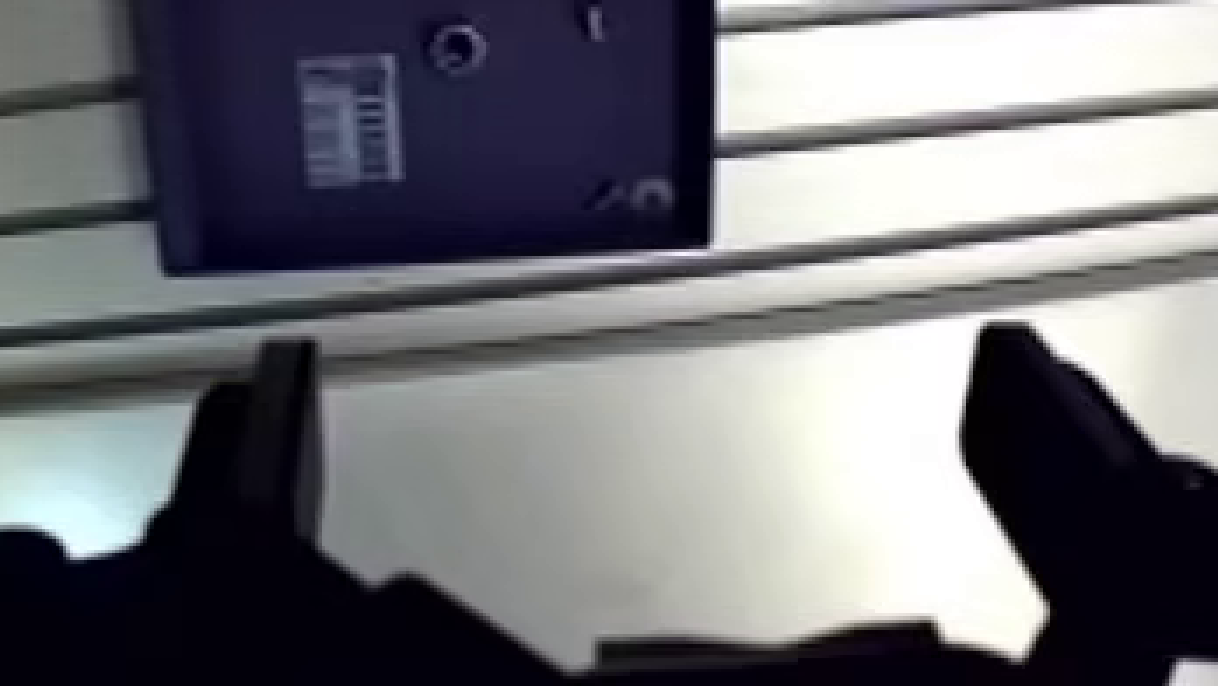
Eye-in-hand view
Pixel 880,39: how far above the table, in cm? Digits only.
0.0

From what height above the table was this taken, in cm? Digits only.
49.6

